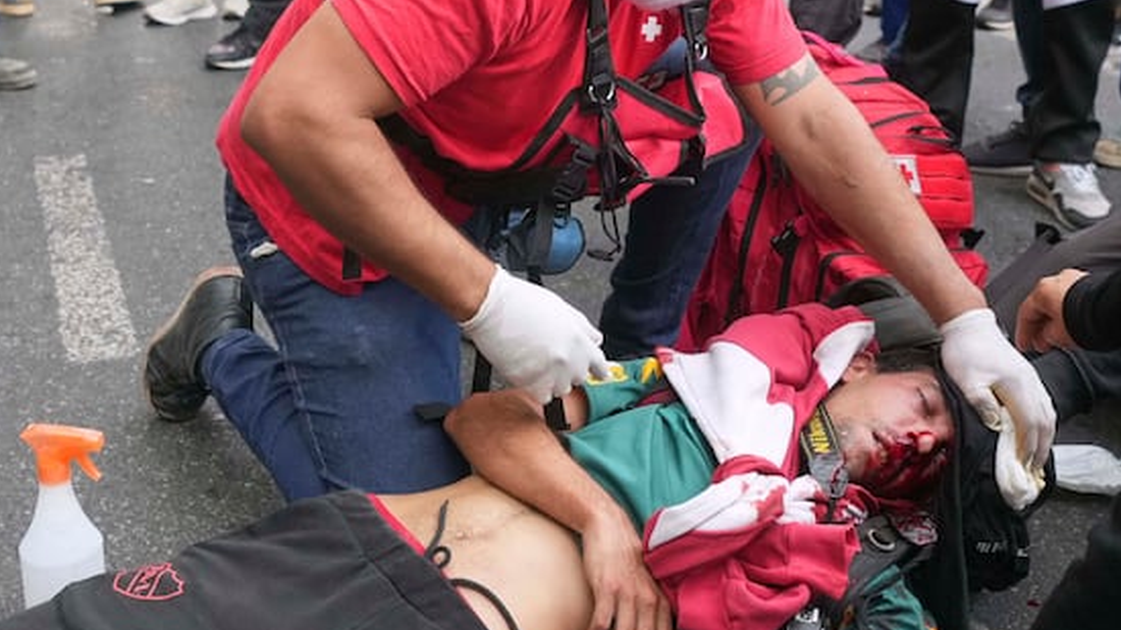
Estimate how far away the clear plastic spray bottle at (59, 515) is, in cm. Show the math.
Edges: (45, 422), (48, 600)
Physical span: about 25.7 cm
Span in the image = sqrt((48 - 45)^2 + (600 - 422)^2) = 178 px
Focal length: about 1520 px
Distance = focal length * physical span / span in the image = 1520 * 25.7 / 178 = 219.5 cm
